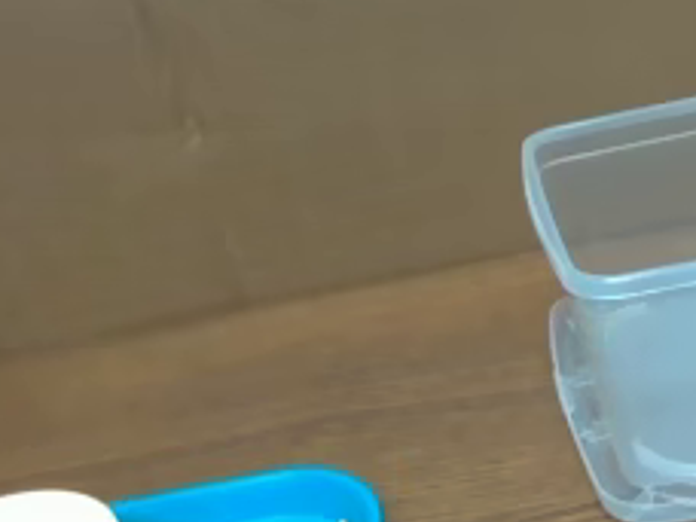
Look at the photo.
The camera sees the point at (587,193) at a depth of 0.487 m.
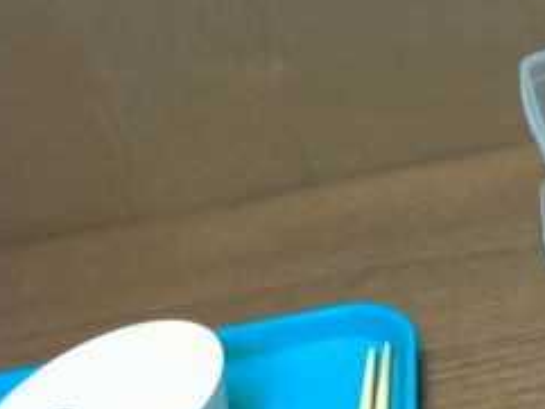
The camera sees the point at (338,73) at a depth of 0.612 m.
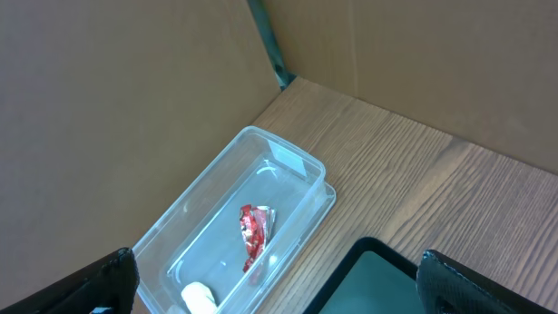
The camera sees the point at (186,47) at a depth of 0.499 m.
